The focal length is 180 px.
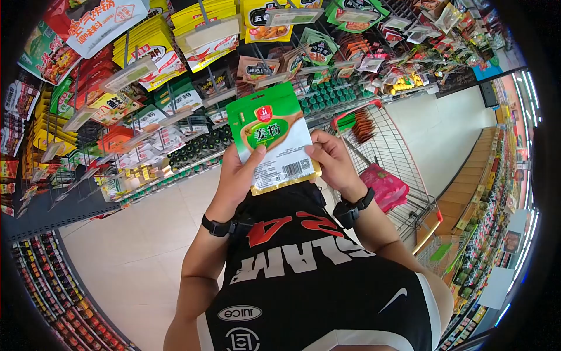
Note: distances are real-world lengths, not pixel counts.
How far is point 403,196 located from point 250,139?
39.34 inches

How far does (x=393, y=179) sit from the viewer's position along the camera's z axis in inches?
33.09

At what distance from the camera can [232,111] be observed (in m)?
0.322

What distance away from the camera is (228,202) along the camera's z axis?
31.3 centimetres

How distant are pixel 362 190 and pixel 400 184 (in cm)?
73.0

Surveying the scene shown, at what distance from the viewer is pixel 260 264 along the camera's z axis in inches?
10.79

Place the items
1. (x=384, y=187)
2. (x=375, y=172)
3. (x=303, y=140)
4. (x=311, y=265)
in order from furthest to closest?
(x=375, y=172) → (x=384, y=187) → (x=303, y=140) → (x=311, y=265)

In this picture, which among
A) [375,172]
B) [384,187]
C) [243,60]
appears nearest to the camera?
[243,60]

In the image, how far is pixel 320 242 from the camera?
29.8 cm

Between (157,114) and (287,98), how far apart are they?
0.460 m

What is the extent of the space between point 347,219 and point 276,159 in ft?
0.586

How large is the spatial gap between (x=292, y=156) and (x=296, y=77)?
588 mm

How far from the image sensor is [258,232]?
0.344 meters

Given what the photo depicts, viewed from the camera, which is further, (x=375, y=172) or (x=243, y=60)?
(x=375, y=172)

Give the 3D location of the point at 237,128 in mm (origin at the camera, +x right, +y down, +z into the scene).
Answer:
(-62, -72, 321)

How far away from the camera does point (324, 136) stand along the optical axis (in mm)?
309

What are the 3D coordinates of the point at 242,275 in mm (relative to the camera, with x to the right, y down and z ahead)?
(-43, 164, 234)

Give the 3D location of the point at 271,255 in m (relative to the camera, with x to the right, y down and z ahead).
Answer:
(0.001, 0.154, 0.287)

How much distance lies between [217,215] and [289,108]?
239mm

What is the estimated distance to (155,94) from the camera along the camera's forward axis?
42.0cm

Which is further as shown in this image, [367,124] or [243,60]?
[367,124]

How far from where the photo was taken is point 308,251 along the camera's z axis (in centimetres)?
28.7
